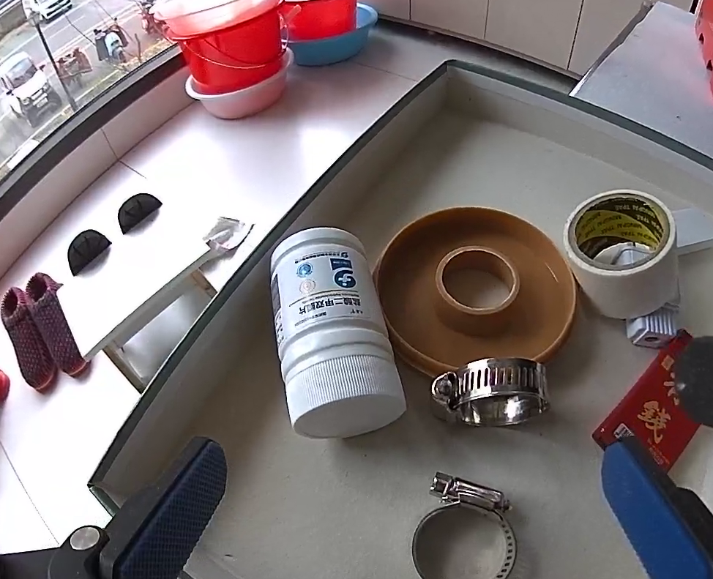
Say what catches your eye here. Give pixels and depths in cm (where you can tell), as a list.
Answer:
- white bottle [337,326]: 14.3 cm
- red box [648,407]: 14.1 cm
- brown ring dish [476,290]
- masking tape roll [622,252]: 17.2 cm

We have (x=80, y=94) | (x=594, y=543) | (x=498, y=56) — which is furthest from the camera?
(x=498, y=56)

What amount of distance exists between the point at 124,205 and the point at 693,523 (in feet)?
2.810

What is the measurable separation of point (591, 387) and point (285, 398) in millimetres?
123

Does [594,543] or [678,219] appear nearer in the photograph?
[594,543]

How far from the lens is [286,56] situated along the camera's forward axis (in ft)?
3.931

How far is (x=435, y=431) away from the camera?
0.518 ft

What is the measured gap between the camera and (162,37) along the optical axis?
1208 millimetres

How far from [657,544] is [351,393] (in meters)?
0.093

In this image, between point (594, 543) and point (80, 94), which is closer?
point (594, 543)

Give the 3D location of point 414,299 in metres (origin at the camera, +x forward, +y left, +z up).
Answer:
(0.180, -0.023, -0.004)

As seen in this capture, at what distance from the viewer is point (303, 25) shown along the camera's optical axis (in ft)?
4.008

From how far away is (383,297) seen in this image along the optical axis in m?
0.177

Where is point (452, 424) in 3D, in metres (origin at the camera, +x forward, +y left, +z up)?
(0.158, -0.035, -0.050)

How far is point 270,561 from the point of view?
0.137 m

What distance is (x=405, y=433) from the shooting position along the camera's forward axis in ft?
0.521

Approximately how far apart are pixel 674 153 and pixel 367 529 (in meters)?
0.248

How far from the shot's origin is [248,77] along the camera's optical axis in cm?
112.2
